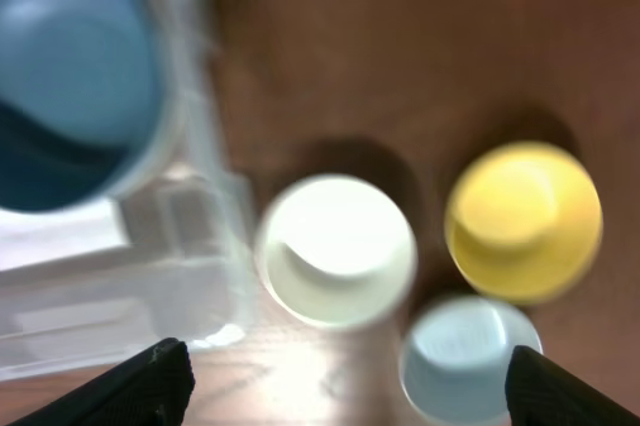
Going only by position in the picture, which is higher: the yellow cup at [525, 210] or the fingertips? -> The yellow cup at [525, 210]
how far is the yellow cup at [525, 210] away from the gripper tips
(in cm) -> About 30.3 cm
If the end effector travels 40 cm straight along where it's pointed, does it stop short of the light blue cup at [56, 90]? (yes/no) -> No
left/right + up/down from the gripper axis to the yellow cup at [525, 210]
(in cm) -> Right 15.4 cm; down 6.2 cm
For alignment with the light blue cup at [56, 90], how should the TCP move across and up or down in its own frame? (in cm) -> Left 22.3 cm; up 3.6 cm
